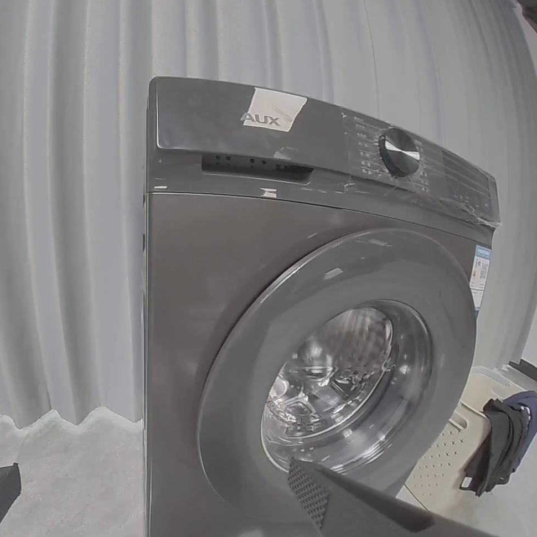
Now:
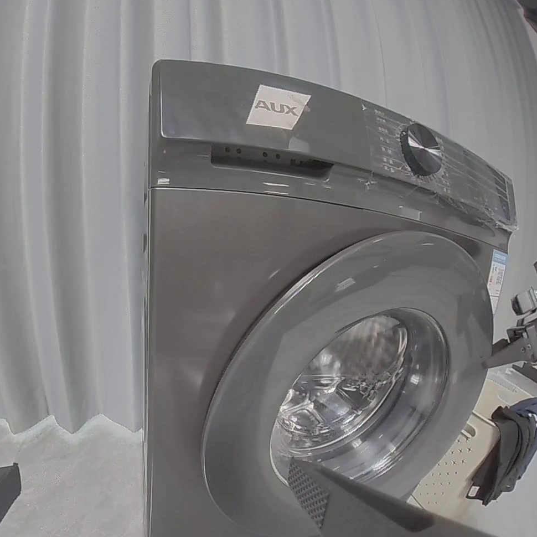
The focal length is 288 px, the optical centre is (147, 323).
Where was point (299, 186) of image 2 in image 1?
[283, 189]
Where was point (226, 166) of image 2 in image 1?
[216, 172]
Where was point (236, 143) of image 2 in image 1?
[224, 152]
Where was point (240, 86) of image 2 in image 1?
[228, 100]
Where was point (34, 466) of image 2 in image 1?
[37, 460]
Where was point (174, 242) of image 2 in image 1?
[170, 241]
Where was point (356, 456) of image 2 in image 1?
[347, 445]
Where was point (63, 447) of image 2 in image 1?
[66, 441]
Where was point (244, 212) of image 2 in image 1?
[233, 214]
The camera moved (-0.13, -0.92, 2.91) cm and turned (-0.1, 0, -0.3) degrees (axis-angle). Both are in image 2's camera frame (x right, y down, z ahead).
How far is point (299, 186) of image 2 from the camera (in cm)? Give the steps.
Same point in image 1: (283, 189)
Lens distortion: too large to triangulate
Estimated depth ~ 23.2 cm
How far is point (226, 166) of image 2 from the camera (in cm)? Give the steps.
Same point in image 1: (216, 172)
Lens distortion: too large to triangulate
Estimated depth ~ 22.8 cm
